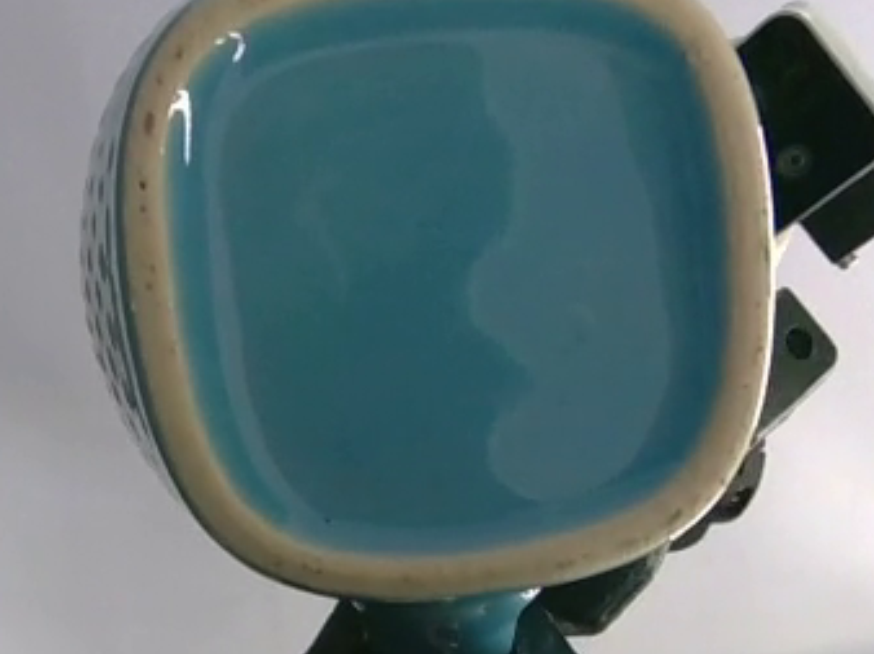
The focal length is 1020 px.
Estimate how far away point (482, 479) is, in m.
0.10
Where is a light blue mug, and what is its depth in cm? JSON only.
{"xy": [433, 236], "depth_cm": 9.5}
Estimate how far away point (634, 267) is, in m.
0.10
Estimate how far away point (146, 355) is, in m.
0.09
